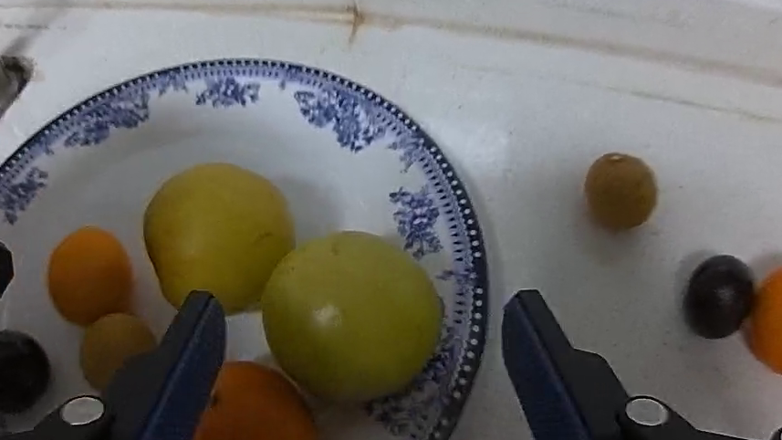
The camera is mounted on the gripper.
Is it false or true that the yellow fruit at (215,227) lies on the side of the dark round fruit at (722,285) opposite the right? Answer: true
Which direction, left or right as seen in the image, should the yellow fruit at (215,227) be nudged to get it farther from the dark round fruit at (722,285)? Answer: left
